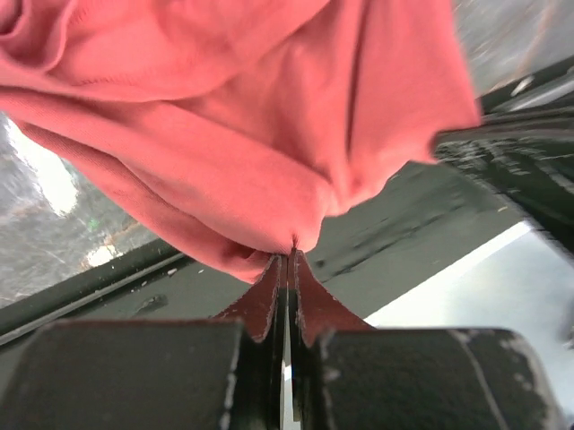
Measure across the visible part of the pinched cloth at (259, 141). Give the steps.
Real size ≈ 18.8 cm
Opposite edges: (33, 141), (430, 141)
Size in pixels = 430 - 33 = 397 px
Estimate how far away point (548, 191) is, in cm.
13.1
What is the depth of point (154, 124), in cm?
17.5
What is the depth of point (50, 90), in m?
0.159
